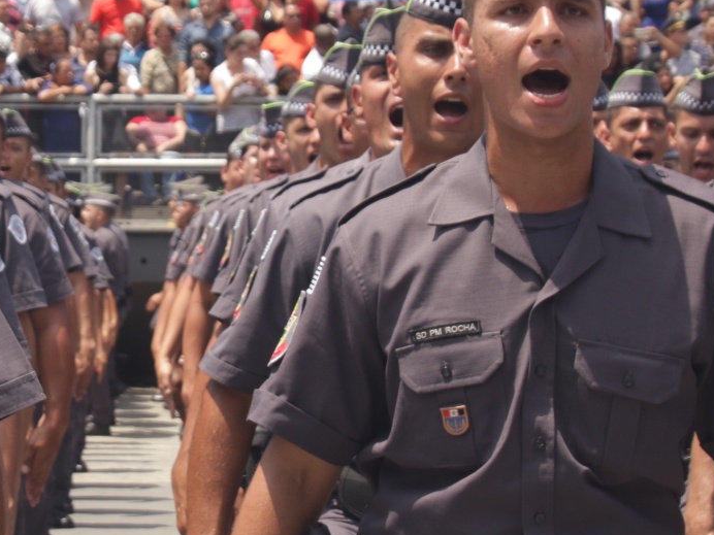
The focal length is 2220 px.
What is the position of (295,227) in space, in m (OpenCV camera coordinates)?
(-0.14, -0.09, 5.00)

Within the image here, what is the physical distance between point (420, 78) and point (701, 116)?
157 inches

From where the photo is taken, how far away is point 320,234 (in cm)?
508

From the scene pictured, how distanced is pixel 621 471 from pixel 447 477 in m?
0.33

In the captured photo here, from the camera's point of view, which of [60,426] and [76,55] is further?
[76,55]

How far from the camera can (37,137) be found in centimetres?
1951

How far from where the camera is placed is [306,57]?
20.2m

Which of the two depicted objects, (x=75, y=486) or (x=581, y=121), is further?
(x=75, y=486)

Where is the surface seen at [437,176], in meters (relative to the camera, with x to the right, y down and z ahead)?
(0.16, -0.18, 4.48)

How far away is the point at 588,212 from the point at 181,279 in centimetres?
1065

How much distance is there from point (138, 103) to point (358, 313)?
620 inches

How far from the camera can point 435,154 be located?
21.8 feet

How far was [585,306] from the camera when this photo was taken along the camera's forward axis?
4232 millimetres

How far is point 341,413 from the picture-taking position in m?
4.38

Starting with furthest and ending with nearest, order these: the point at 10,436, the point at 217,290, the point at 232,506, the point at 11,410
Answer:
the point at 217,290 > the point at 10,436 > the point at 232,506 > the point at 11,410

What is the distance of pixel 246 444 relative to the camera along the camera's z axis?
17.1 feet

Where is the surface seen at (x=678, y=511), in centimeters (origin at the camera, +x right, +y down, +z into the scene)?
(61, 47, 439)

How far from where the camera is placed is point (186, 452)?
23.5ft

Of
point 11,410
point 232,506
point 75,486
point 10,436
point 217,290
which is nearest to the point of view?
point 11,410

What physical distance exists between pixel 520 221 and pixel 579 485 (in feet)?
1.73

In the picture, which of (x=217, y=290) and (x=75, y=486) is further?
(x=75, y=486)

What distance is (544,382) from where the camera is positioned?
13.8 feet

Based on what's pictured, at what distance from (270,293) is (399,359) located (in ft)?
2.66
